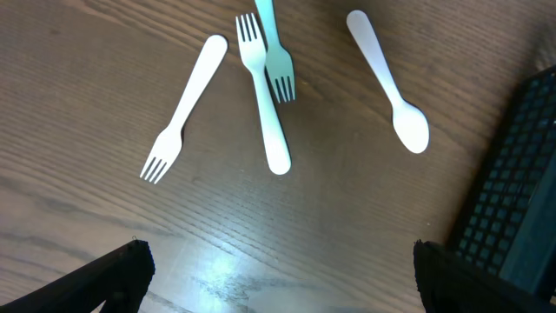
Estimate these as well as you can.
Input: Would a gripper moving from the white fork located at (167, 147) to the white spoon located at (410, 123) need to go rightward in the frame?
Output: Yes
Input: For a grab at the centre of this view, which way should the robot correct to get the white spoon located at (410, 123), left or right?
Output: Right
